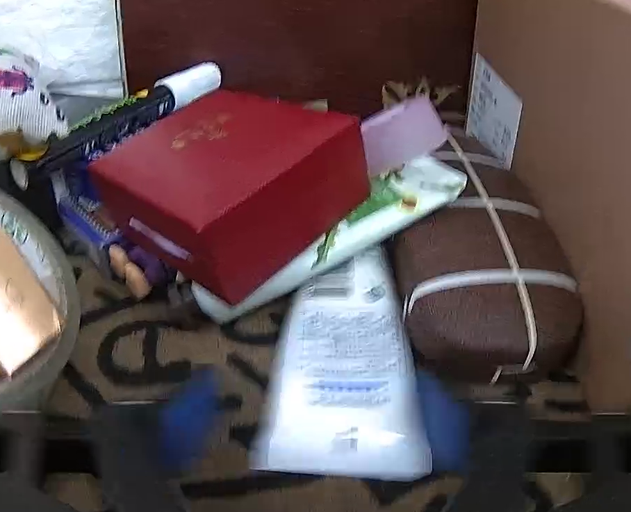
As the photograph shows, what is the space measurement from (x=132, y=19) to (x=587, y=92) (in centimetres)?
25.3

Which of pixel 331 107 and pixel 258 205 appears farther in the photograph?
pixel 331 107

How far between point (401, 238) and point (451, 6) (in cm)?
17.2

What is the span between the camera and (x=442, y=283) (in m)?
0.161

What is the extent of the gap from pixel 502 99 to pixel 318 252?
0.430 ft

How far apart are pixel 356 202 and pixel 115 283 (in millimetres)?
103

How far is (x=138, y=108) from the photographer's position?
0.243 metres

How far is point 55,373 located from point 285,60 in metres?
0.230

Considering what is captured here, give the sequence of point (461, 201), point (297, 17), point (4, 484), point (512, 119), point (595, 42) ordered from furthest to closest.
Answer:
point (297, 17)
point (512, 119)
point (461, 201)
point (595, 42)
point (4, 484)

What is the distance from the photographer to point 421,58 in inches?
11.47

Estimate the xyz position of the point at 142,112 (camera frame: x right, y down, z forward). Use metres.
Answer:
(-0.087, -0.072, 0.245)

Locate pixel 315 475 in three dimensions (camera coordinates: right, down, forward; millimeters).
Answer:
(0, 62, 137)

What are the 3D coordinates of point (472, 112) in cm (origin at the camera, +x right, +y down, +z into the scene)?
(9.0, -8.2, 28.3)

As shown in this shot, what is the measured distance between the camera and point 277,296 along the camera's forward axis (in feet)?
0.595

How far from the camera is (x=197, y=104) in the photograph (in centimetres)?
20.4

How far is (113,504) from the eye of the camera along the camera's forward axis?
0.201 ft

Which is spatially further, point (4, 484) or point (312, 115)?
point (312, 115)

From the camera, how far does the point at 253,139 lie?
17.2cm

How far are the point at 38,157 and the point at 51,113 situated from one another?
21 millimetres

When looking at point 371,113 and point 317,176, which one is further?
point 371,113

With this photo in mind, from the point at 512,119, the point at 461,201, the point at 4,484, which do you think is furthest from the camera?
the point at 512,119

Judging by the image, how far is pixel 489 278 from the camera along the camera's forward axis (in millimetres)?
159

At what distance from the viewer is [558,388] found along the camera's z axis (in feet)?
0.526
